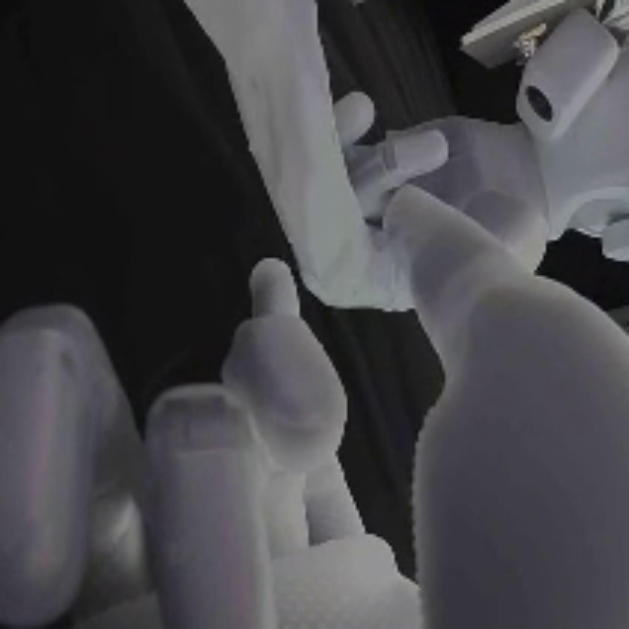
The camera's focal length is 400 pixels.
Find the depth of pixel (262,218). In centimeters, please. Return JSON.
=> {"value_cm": 81.5}
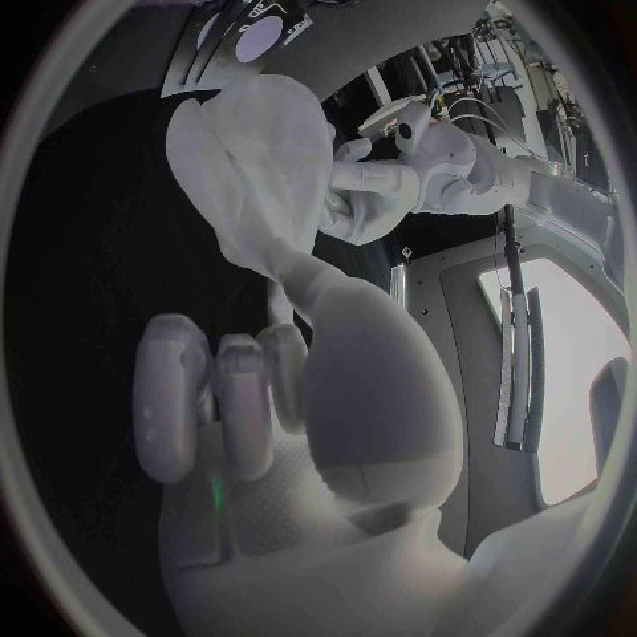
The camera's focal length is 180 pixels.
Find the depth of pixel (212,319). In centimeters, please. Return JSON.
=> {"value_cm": 45.1}
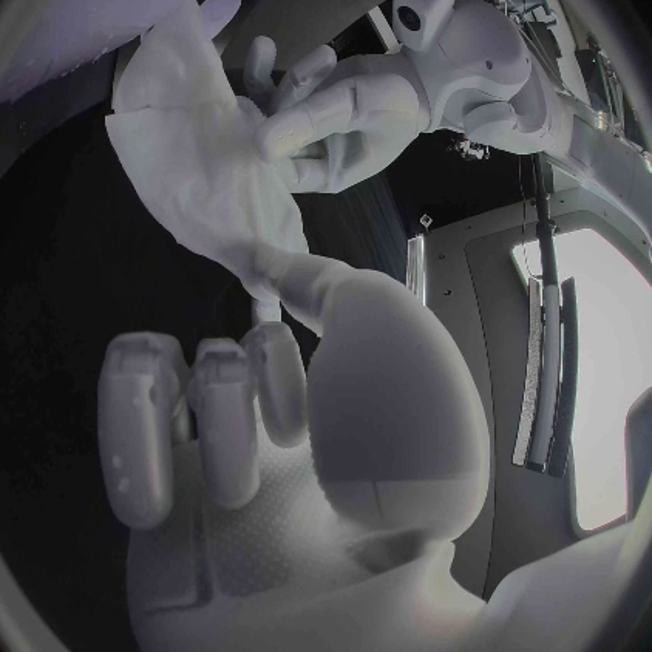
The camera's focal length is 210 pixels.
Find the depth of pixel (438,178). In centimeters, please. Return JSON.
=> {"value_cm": 230.2}
